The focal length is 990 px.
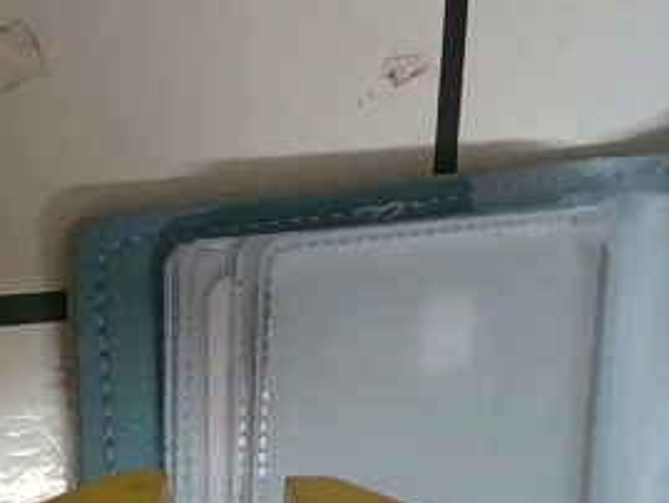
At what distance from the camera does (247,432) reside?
129mm

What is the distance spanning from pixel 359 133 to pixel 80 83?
0.040 meters

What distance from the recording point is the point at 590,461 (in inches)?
6.18

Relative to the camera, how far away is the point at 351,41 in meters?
0.133

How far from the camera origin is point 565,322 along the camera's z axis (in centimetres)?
14.8

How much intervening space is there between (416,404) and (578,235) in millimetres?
33

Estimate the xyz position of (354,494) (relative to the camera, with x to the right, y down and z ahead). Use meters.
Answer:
(0.001, 0.021, 0.088)

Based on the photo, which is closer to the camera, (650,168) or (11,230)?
(11,230)

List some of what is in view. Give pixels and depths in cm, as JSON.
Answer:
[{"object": "teal cover", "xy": [98, 307], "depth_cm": 12.1}]

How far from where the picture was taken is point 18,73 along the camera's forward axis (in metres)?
0.112

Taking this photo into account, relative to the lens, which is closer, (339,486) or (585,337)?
(339,486)

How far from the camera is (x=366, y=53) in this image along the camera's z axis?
0.134 metres

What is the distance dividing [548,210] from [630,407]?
35 mm

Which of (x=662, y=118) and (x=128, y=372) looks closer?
(x=128, y=372)

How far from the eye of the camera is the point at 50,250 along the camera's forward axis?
0.119 meters

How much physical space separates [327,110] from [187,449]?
0.048 m

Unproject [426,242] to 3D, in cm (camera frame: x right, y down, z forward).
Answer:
(1.2, -0.1, 13.4)

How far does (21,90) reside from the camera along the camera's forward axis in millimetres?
113
